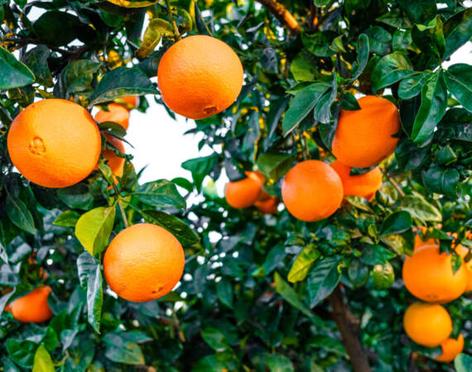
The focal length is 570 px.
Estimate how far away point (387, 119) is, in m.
0.590
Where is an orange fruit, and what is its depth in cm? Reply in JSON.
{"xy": [54, 143], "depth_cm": 51.5}
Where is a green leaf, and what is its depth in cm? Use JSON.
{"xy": [430, 108], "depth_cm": 50.7}
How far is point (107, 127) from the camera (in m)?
0.596
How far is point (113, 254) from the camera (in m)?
0.539
